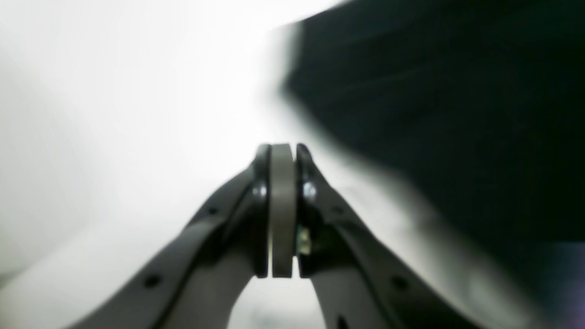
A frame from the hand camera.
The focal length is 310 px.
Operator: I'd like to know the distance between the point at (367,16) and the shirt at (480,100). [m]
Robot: Roughly 0.094 m
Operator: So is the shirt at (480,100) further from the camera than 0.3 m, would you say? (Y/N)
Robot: N
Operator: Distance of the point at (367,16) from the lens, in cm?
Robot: Roughly 21.7 cm
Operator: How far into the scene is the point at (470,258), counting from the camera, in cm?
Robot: Roughly 22.7 cm
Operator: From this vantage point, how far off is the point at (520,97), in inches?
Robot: Roughly 8.2 in
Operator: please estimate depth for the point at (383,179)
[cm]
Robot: Roughly 23.4 cm
